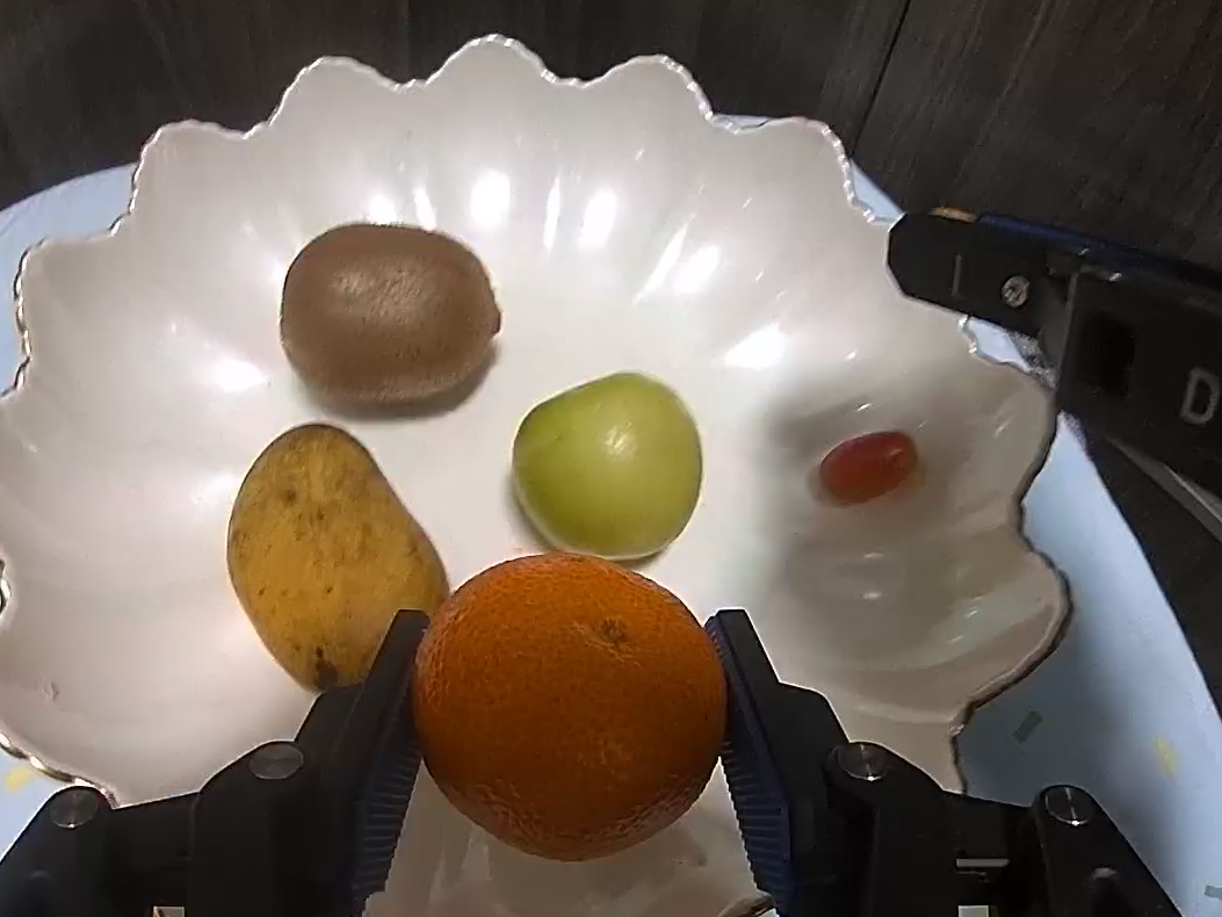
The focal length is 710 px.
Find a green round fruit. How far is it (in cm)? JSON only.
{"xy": [608, 464], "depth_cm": 16.2}
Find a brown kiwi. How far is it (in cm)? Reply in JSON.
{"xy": [390, 331], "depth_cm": 18.3}
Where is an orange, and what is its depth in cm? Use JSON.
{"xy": [570, 708], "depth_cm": 8.3}
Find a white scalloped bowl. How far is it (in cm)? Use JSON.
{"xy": [463, 58], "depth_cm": 23.1}
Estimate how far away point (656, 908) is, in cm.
11.2
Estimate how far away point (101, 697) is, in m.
0.122
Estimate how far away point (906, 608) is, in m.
0.166
